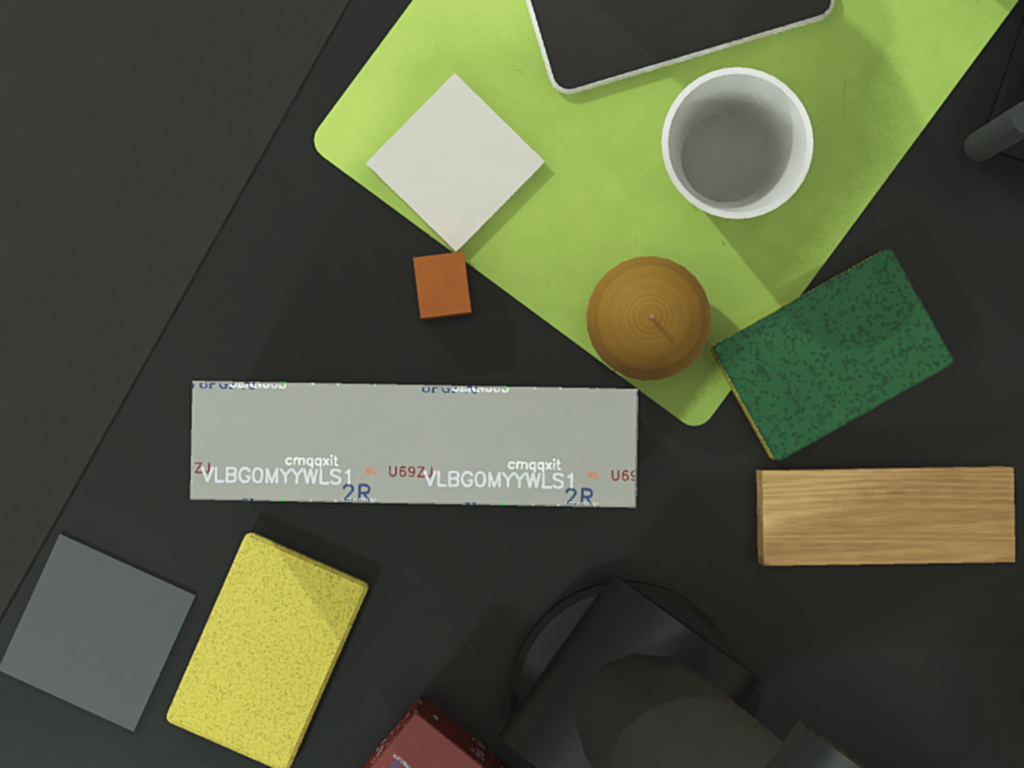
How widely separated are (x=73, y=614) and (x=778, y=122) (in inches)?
17.55

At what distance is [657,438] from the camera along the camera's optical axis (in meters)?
2.02

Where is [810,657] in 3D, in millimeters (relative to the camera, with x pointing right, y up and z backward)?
(156, -143, -2020)

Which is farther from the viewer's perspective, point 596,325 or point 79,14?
point 79,14

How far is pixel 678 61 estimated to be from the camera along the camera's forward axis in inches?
79.34

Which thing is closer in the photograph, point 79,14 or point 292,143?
point 292,143

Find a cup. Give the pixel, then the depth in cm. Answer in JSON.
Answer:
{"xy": [737, 143], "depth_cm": 201.8}

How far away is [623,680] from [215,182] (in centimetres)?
118.2

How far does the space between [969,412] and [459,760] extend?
33.8cm

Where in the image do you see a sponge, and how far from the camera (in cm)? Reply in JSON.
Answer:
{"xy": [267, 651], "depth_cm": 199.5}

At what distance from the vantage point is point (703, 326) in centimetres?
197.5

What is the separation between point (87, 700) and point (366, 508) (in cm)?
17.6

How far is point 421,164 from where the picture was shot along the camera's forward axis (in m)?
2.01

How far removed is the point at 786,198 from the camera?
6.272 ft

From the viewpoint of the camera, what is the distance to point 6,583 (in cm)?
295.8

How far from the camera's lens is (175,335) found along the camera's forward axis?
2.02 meters

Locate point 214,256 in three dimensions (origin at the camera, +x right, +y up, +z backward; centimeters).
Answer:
(-15.5, 6.7, -202.2)

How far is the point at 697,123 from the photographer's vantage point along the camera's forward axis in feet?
6.62
